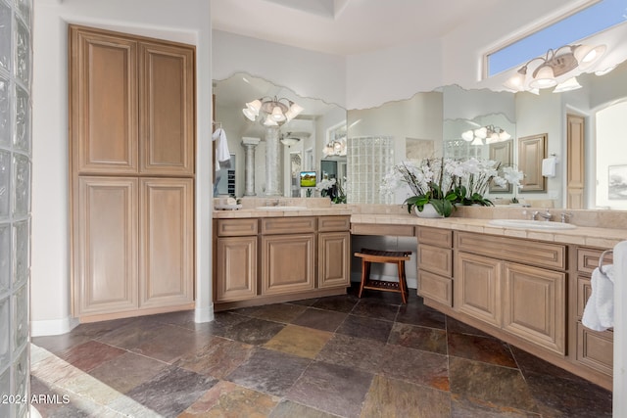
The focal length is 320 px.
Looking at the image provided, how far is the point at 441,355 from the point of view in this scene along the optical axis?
6.40 feet

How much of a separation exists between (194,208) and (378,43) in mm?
2514

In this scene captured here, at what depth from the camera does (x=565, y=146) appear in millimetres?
2211

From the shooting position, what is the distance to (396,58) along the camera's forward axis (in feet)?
11.3

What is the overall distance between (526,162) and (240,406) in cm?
258

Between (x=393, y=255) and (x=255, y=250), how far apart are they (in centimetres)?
129

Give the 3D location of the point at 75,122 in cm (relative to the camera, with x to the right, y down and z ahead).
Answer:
(-172, -62, 231)

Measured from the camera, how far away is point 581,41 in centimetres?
218

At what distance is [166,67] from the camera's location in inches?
99.4

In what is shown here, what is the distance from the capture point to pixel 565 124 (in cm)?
222

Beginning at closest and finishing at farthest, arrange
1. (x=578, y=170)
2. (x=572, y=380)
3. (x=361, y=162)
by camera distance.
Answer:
(x=572, y=380), (x=578, y=170), (x=361, y=162)

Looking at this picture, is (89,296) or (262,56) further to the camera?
(262,56)

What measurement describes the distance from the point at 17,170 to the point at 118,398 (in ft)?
4.11

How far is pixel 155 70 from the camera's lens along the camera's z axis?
2.49 meters

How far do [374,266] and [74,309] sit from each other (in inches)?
108

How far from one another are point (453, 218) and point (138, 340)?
2.65 metres

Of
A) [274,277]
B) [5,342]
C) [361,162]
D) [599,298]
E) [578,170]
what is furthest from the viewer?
[361,162]

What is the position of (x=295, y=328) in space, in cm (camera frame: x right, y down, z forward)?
(-13, 89, 237)

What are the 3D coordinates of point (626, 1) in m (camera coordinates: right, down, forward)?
(1.90, -1.26, 1.94)

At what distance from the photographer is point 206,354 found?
196 centimetres

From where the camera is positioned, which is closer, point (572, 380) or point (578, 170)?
point (572, 380)

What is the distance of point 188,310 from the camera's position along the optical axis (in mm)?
2695

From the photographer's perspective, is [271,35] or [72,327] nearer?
[72,327]
